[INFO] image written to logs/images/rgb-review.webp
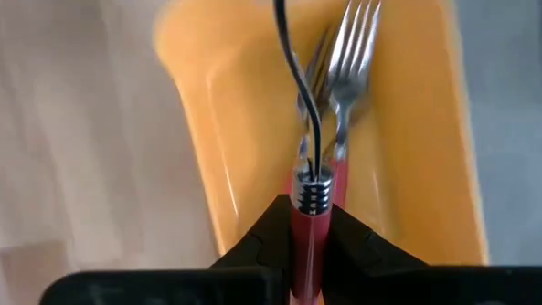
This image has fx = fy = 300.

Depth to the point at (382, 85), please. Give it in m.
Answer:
0.202m
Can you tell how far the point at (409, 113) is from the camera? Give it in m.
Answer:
0.187m
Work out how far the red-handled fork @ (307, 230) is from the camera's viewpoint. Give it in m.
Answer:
0.074m
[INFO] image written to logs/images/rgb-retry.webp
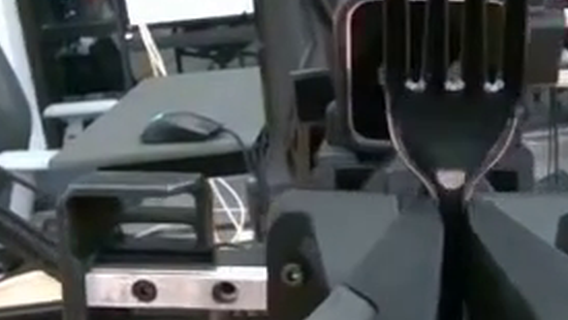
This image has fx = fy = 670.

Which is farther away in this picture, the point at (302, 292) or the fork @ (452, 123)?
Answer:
The point at (302, 292)
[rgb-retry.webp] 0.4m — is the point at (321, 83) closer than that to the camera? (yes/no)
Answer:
Yes
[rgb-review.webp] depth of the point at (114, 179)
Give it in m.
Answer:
0.202m
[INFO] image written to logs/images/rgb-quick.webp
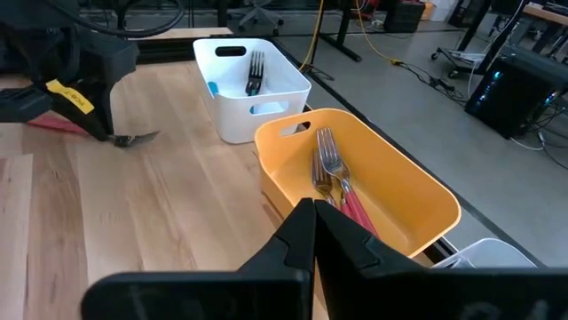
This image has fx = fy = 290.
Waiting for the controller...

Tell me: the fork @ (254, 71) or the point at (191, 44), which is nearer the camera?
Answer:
The fork @ (254, 71)
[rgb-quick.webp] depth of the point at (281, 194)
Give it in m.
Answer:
0.301m
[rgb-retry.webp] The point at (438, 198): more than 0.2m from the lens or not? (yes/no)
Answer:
No
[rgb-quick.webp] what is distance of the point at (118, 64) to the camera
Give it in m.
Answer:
0.305m
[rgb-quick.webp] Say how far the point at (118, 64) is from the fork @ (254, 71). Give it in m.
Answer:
0.261m
